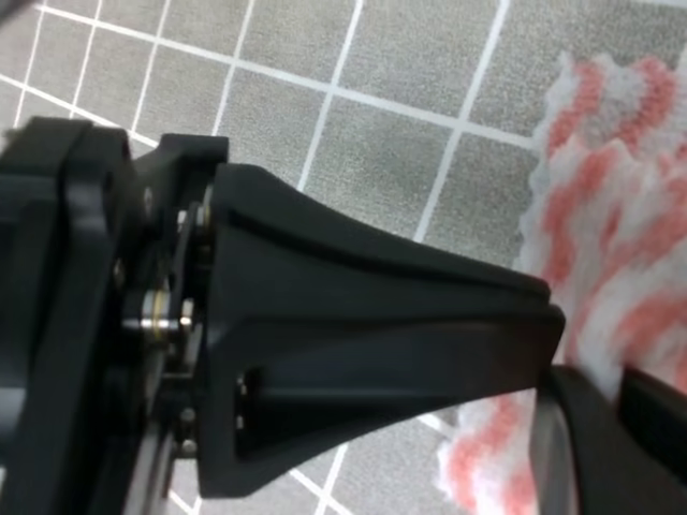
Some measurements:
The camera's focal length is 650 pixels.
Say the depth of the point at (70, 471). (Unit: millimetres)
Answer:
85
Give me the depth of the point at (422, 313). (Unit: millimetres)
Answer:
116
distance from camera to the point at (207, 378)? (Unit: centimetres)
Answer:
10.8
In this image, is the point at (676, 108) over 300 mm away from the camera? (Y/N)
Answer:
N
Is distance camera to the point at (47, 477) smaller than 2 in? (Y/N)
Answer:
N
